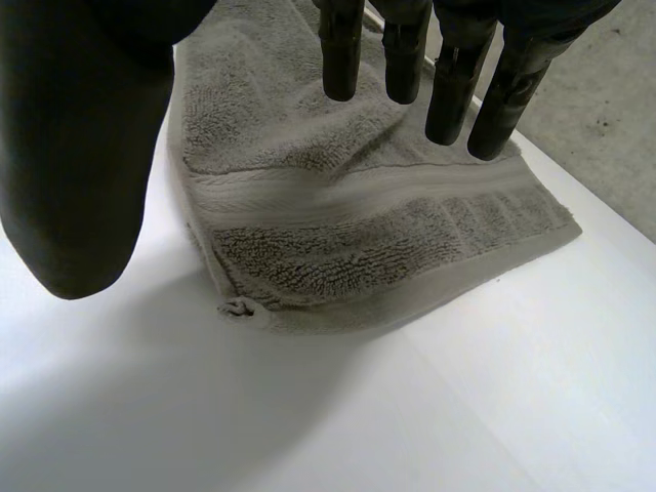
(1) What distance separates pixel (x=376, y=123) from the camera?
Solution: 11 inches
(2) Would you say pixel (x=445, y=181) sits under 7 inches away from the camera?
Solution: no
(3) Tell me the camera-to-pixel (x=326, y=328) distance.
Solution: 6 inches
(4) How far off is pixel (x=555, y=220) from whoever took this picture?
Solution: 15 inches
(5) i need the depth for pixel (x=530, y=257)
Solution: 12 inches
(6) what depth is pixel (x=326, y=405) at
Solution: 6 inches
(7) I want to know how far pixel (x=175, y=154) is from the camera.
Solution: 7 inches
